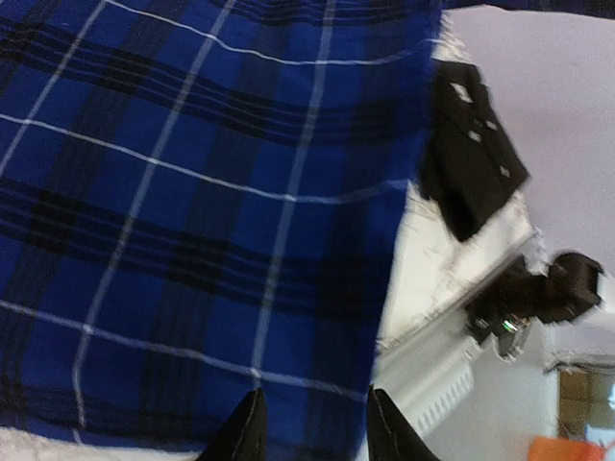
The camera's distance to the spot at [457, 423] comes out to 34.5 cm.
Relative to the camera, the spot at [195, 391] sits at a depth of 16.6 cm.
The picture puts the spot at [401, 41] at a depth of 21.8 cm.
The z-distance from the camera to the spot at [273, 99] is 24.6 cm.
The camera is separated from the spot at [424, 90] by 19.8 cm.
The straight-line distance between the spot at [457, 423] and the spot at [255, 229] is 35.8 cm.
